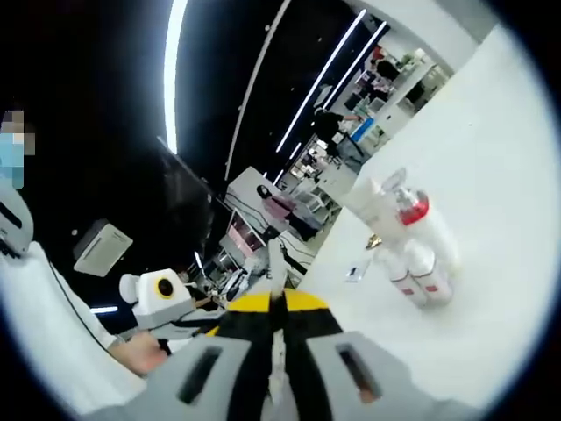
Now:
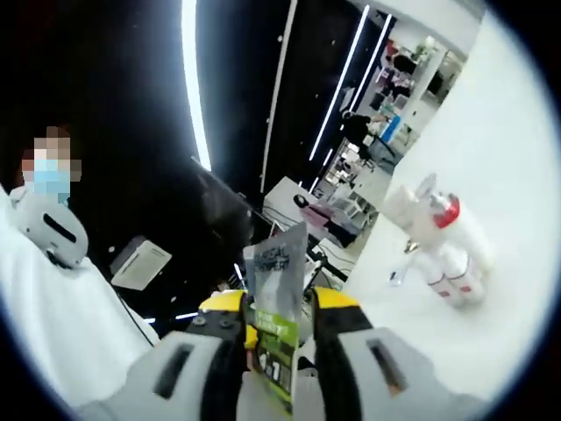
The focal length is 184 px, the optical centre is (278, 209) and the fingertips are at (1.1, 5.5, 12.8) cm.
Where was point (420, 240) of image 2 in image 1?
[384, 236]
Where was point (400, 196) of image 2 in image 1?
[366, 189]
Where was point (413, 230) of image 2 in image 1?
[377, 224]
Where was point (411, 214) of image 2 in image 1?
[376, 208]
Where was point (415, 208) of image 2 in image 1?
[380, 201]
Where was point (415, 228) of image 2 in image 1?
[379, 223]
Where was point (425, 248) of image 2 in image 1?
[389, 244]
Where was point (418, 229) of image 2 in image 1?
[383, 224]
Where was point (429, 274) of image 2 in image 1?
[392, 270]
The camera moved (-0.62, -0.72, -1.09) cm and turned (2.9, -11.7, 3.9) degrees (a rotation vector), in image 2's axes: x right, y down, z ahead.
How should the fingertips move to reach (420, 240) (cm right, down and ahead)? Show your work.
Same point in image 1: (384, 236)
Lens distortion: too large to triangulate
Depth: about 18.7 cm
Right of the camera: about 18.6 cm
Down from the camera: about 4.2 cm
From the fingertips = (right, down, depth) - fingertips = (18.6, 4.2, 18.7) - (1.1, 5.5, 12.8) = (17.5, -1.3, 5.9) cm
Would the fingertips close on that exact spot? no
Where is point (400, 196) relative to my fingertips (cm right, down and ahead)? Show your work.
Same point in image 1: (366, 189)
Lens distortion: too large to triangulate
Depth: about 18.1 cm
Right of the camera: about 14.2 cm
Down from the camera: about -1.4 cm
From the fingertips = (right, down, depth) - fingertips = (14.2, -1.4, 18.1) - (1.1, 5.5, 12.8) = (13.1, -6.9, 5.3) cm
Would the fingertips close on that exact spot? no
